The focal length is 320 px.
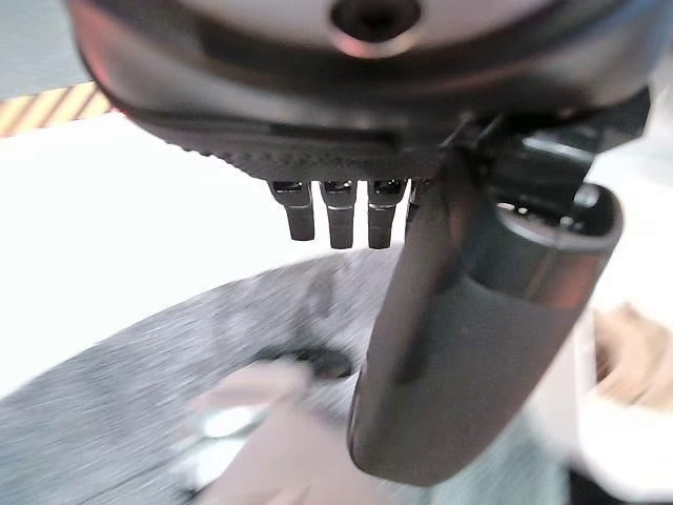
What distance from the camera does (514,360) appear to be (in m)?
0.061

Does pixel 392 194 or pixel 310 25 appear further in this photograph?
pixel 392 194

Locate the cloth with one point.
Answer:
[631, 352]

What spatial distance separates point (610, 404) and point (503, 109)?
345mm

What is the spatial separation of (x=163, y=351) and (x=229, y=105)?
58.5 cm

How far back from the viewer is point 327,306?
588 millimetres

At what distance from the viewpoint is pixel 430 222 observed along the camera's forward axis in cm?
6.0

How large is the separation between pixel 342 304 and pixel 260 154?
54.0 cm

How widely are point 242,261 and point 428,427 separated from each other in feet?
1.766

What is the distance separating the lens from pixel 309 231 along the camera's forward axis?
0.158m

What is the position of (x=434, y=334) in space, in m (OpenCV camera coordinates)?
(0.016, 0.013, 0.063)

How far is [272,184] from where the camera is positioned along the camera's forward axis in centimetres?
11.5

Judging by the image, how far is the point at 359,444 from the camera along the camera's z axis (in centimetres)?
9.5

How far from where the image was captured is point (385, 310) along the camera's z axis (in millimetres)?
80

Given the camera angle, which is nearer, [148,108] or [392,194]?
[148,108]

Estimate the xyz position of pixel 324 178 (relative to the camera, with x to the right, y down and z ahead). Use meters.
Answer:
(-0.007, -0.023, 0.084)

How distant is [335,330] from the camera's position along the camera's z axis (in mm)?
590

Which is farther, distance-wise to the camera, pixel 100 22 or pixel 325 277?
pixel 325 277
